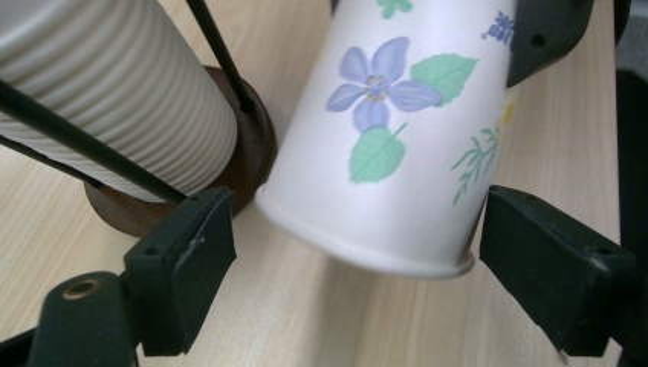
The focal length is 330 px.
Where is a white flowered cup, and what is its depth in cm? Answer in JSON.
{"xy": [375, 188], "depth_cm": 7.8}
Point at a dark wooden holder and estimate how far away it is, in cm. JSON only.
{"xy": [133, 214], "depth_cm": 17.1}
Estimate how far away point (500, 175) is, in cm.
17.3
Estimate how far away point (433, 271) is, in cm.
8.4
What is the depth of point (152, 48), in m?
0.111
